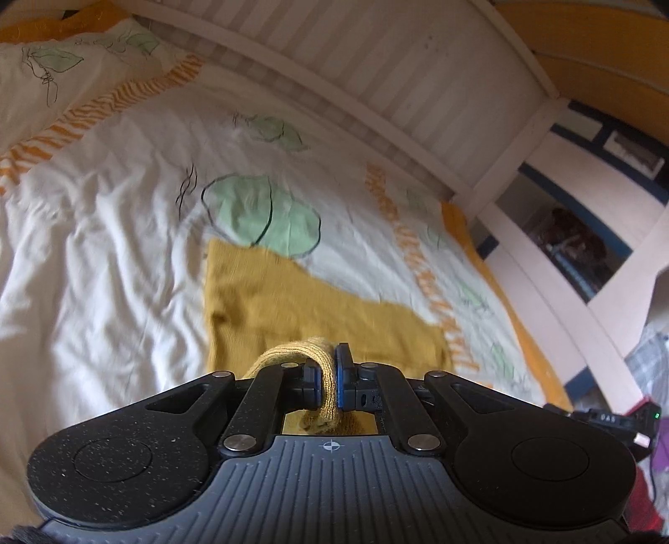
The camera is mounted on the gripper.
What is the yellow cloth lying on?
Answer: It is lying on white bedding with green and orange patterns.
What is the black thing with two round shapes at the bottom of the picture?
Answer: The robot's gripper
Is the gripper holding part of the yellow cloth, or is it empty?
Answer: It is holding a part of the yellow cloth between its fingers.
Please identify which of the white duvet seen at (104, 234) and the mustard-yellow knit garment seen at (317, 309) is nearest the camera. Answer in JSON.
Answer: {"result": "white duvet"}
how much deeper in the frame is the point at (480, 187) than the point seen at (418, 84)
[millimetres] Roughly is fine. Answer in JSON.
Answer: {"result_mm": 294}
